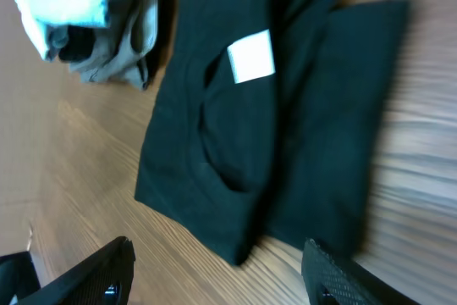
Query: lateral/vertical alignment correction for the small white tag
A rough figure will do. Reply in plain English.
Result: In the plane perpendicular to the gripper's axis, the tool must move to align with the small white tag by 2 centimetres right and 6 centimetres up.
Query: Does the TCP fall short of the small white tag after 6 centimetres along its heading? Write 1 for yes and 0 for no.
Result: 1
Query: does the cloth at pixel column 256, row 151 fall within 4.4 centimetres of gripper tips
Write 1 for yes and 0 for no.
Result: 0
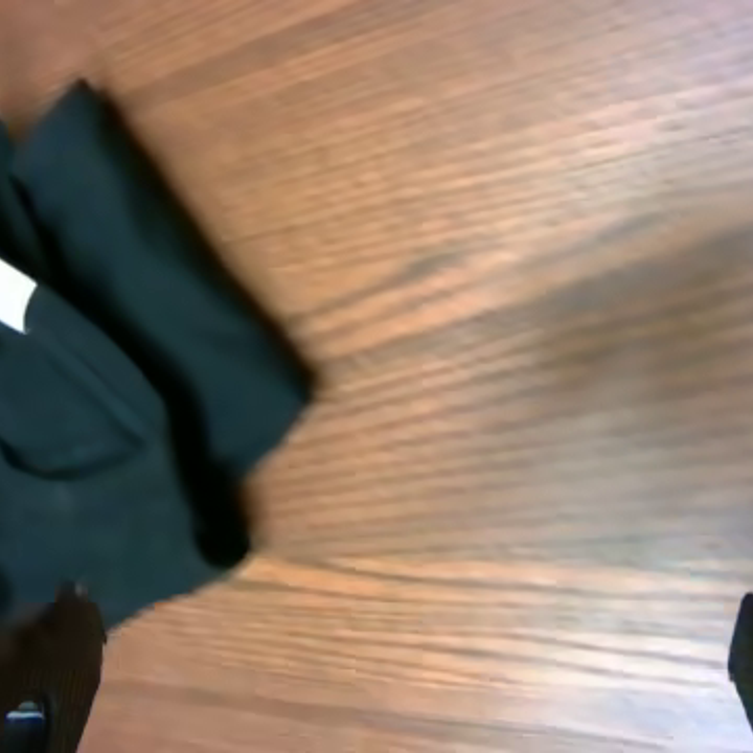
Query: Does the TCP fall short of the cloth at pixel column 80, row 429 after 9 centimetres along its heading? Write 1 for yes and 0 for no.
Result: 1
